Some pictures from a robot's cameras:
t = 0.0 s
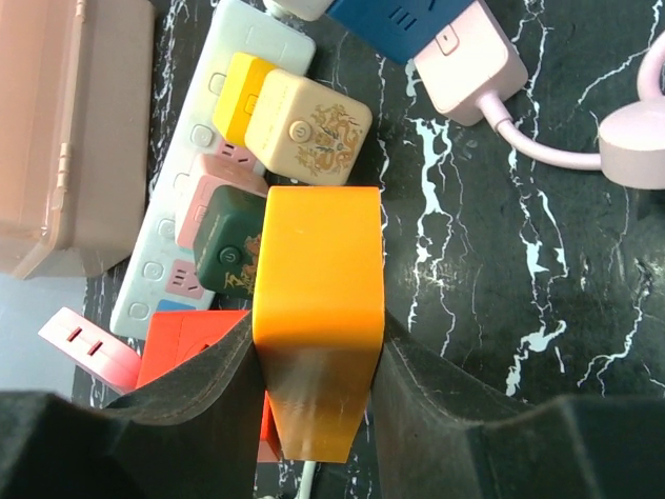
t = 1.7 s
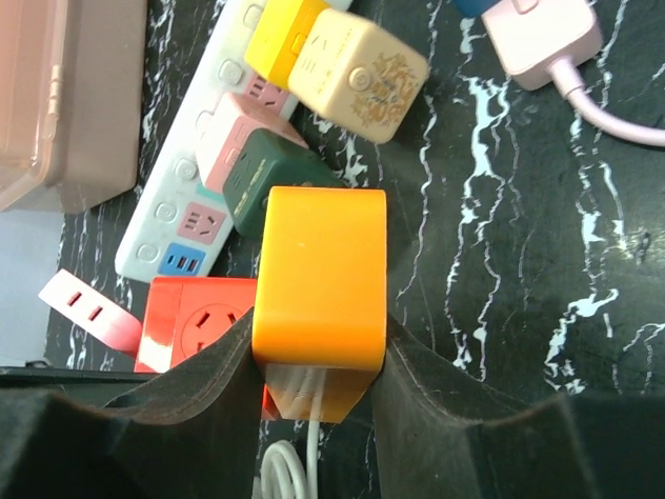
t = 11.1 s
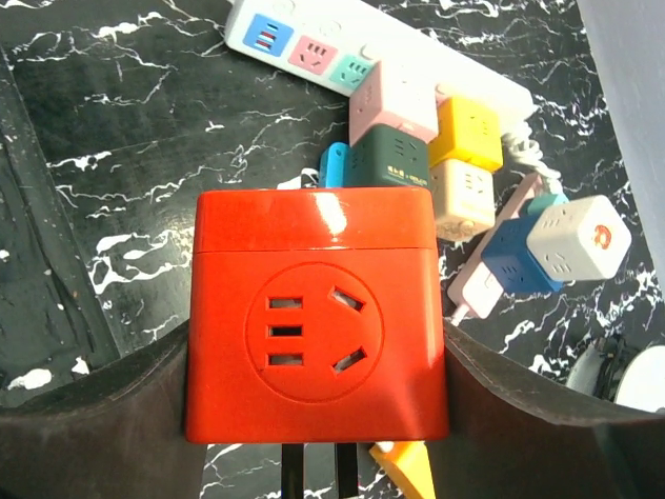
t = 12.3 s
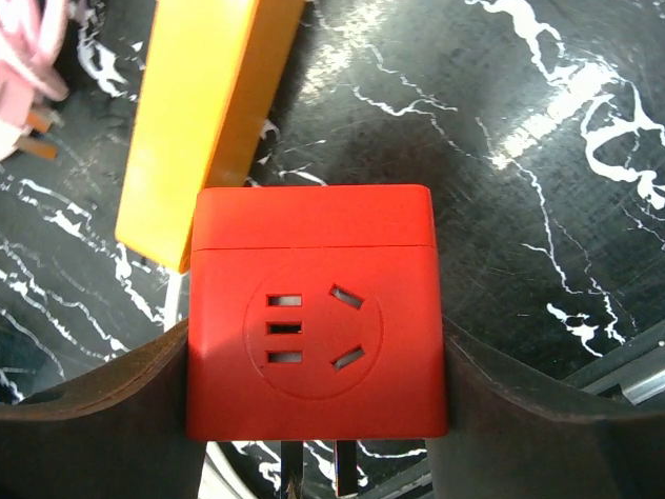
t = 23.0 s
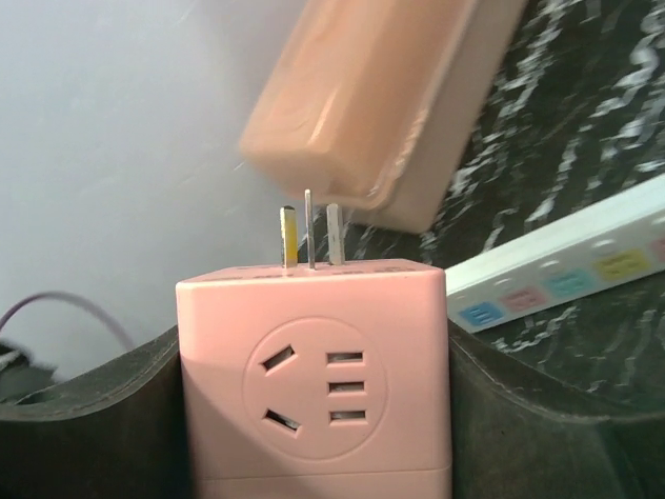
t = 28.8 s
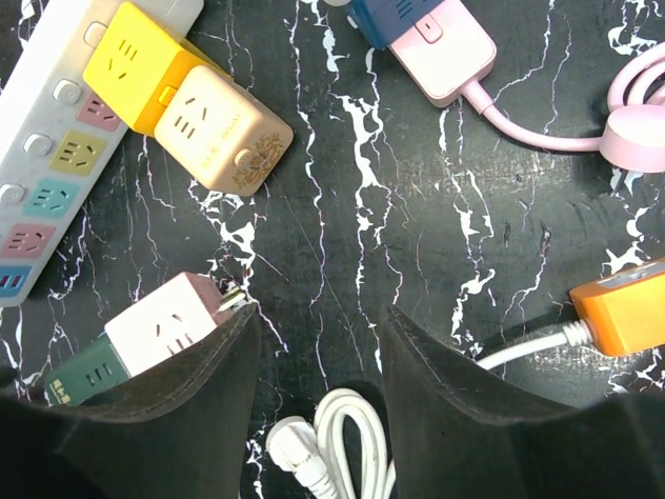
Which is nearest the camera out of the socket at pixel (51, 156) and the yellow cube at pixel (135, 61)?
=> yellow cube
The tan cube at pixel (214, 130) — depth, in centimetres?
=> 26.7
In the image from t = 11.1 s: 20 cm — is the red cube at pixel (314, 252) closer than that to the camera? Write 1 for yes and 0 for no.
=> 1
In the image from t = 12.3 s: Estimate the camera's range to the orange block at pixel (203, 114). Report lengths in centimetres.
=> 15.6
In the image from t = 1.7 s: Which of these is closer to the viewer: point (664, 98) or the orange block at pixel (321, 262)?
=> orange block at pixel (321, 262)
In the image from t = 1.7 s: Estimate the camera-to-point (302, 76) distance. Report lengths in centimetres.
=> 27.9
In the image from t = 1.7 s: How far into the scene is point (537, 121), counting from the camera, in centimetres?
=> 25.2
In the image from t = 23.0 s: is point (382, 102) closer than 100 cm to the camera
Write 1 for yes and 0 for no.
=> 1
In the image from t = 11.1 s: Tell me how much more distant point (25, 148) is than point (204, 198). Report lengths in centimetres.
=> 21.5
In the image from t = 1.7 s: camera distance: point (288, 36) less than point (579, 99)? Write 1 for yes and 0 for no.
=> 0
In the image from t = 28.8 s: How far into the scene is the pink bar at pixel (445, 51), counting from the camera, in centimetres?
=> 26.0
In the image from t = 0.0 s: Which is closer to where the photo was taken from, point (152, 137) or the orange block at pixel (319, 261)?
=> orange block at pixel (319, 261)
